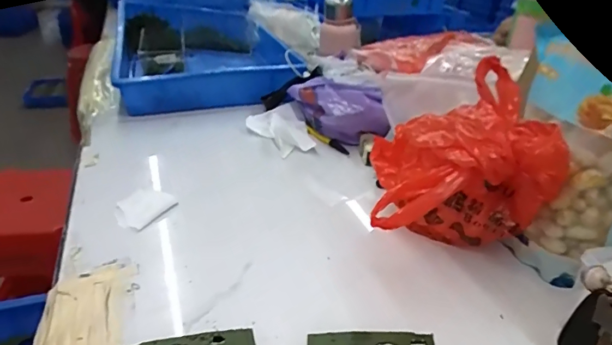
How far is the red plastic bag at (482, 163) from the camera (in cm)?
44.0
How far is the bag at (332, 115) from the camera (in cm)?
71.6
